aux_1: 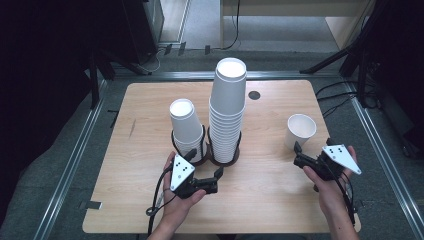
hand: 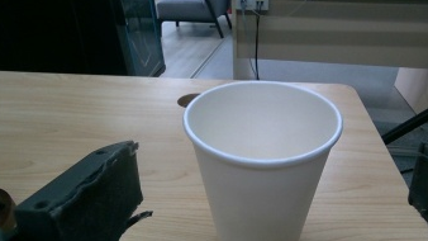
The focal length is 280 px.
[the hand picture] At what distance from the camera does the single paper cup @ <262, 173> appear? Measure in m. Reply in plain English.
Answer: About 0.125 m.
